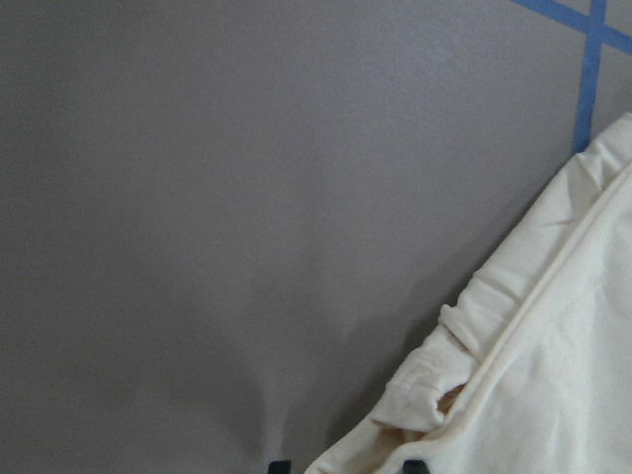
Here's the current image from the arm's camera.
<question>Measure the straight-line distance from the surface at (397, 61) to the surface at (206, 259). (in cm) Answer in JSON.</question>
<answer>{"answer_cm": 11.3}</answer>
<question>does the surface at (54, 284) sit closer to the lens than the surface at (445, 305) does
Answer in JSON.</question>
<answer>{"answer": true}</answer>
<question>the depth at the surface at (182, 412)? (in cm) Answer in JSON.</question>
<answer>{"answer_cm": 16.0}</answer>
<question>What distance separates the surface at (445, 305) from the surface at (535, 15)? (in cm) Answer in JSON.</question>
<answer>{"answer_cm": 14.3}</answer>
<question>Check: the surface at (417, 326) nearer than 8 cm to camera? Answer in JSON.</question>
<answer>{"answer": false}</answer>
<question>Let me know the depth of the surface at (397, 61). (in cm) Answer in JSON.</question>
<answer>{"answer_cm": 19.3}</answer>
<question>How far is the surface at (535, 15) from me, looking through this camera? (in cm) Answer in JSON.</question>
<answer>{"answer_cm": 21.2}</answer>
